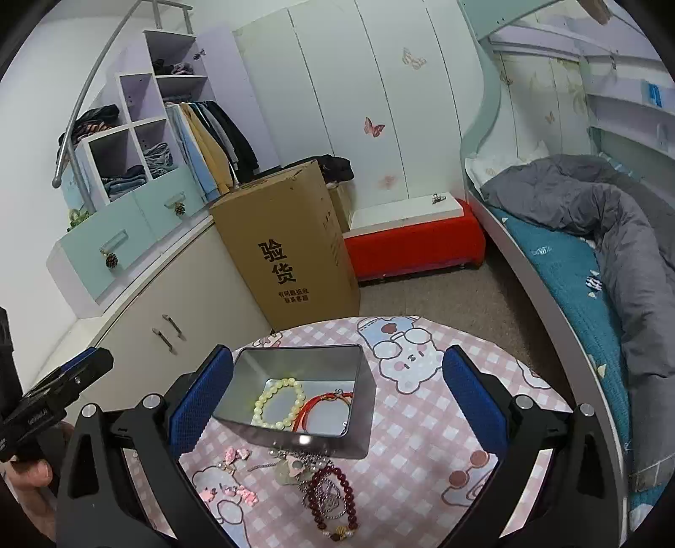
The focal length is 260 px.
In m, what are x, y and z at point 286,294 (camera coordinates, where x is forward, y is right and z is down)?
(1.208, -0.236, 0.093)

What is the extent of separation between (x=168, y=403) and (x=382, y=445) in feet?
0.684

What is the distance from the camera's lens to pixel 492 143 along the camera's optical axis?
1.233 m

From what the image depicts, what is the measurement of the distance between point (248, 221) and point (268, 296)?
1.314ft

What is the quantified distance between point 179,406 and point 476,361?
26.9cm

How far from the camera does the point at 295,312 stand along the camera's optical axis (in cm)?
126.4

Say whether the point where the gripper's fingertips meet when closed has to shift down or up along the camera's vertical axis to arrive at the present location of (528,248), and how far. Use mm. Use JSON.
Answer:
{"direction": "up", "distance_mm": 134}

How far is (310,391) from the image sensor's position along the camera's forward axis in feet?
0.917

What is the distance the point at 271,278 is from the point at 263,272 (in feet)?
0.145

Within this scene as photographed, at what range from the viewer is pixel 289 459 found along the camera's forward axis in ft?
0.657

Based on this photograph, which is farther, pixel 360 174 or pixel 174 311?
pixel 360 174

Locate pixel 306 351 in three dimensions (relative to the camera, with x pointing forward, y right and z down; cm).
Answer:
(25.7, -3.1, 7.8)

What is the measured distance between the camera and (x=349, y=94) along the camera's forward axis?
1.240 meters

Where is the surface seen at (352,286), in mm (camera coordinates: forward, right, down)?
(1368, 86, 62)

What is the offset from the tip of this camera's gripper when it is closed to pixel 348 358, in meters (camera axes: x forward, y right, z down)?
(0.121, 0.011, 0.047)

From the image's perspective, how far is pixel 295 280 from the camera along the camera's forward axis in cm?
115.2

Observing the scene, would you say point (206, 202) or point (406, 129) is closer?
point (206, 202)

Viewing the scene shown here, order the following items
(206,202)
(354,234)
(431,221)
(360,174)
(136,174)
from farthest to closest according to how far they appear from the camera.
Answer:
(360,174)
(354,234)
(431,221)
(206,202)
(136,174)

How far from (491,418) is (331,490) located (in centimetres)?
19.6

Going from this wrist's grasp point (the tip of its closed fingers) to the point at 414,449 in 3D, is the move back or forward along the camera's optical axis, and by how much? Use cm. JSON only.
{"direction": "forward", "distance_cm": 6.2}

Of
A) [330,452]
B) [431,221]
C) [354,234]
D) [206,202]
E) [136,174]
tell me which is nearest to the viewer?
[330,452]

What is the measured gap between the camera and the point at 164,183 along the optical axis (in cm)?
88.3

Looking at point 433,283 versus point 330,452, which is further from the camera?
point 433,283

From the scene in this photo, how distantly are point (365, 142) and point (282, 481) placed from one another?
158.0 centimetres

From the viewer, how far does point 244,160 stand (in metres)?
1.332

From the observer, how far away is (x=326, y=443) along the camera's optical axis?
0.588ft

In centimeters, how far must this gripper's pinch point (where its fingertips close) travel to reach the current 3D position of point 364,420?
12.3
